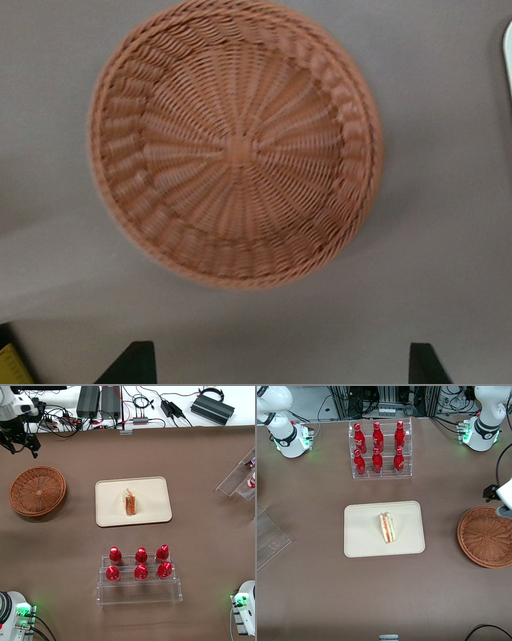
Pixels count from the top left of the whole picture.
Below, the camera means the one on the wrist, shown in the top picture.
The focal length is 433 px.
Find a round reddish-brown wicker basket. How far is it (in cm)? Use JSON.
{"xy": [234, 140], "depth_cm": 46.6}
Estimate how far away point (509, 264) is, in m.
0.53
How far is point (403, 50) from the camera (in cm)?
44.8
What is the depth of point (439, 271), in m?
0.53
